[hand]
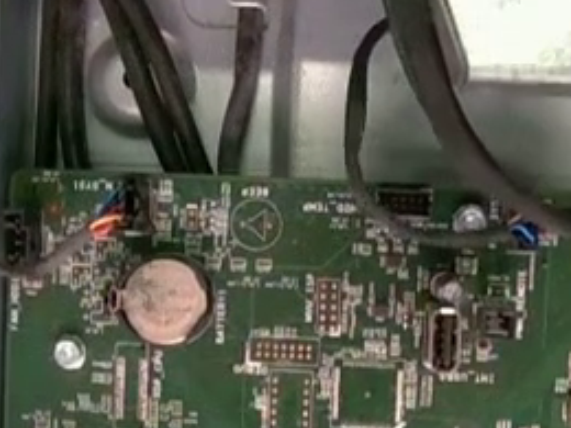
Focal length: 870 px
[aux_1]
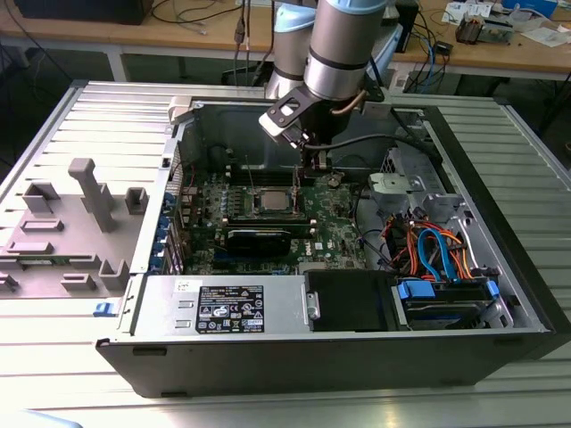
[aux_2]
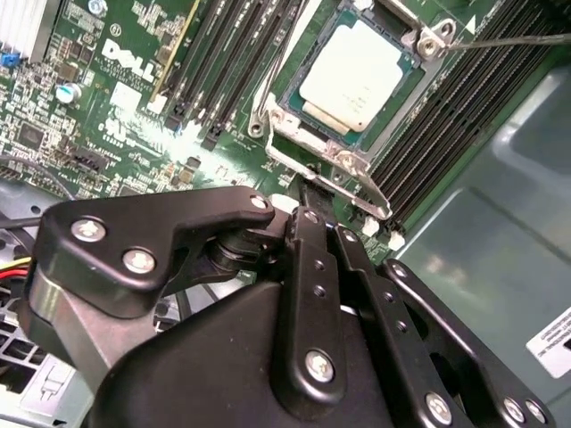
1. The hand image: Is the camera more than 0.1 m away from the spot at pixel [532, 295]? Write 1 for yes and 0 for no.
1
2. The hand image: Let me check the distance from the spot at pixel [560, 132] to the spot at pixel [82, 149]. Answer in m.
~0.121 m.
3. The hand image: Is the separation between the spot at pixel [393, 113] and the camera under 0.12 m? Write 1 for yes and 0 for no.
0
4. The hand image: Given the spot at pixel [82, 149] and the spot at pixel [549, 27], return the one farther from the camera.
The spot at pixel [82, 149].
